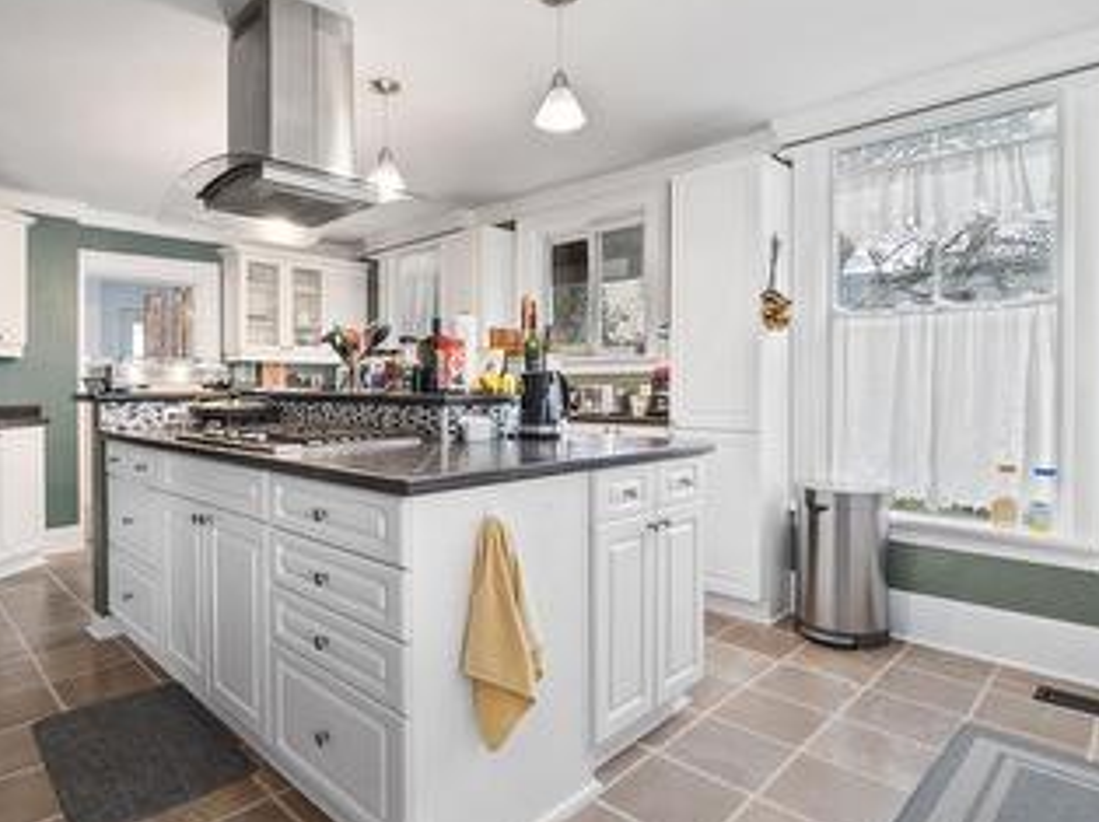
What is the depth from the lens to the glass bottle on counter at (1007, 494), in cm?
276.4
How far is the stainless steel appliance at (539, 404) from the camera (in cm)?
237.3
